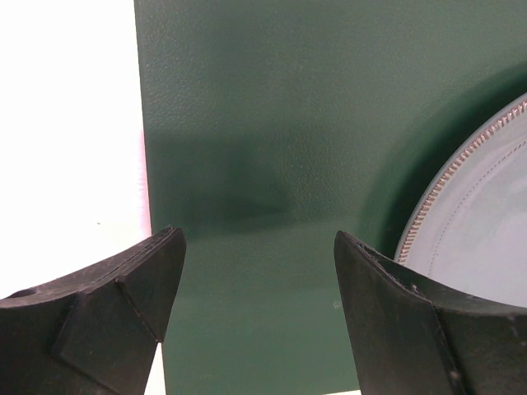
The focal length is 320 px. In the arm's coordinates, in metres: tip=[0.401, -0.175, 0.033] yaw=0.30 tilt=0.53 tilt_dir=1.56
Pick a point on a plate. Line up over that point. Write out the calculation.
Plate: at (464, 239)
Spot straight below the gripper: (252, 218)
Error right in the image ≈ 0.123 m
Error up in the image ≈ -0.020 m
Image right, in the arm's axes = (cos(yaw), sin(yaw)) = (cos(0.30), sin(0.30)) = (0.955, 0.296)
Image up, in the arm's axes = (-sin(yaw), cos(yaw)) = (-0.296, 0.955)
Move = error right × image right + error up × image up = 0.123 × (0.955, 0.296) + (-0.020) × (-0.296, 0.955) = (0.123, 0.017) m
Goal = tip + move = (0.401, -0.175) + (0.123, 0.017) = (0.524, -0.158) m
Distance to move = √(0.123² + 0.017²) = 0.124 m
Lined up before the move (within 0.02 m)? 0.124 ≥ 0.02, so no
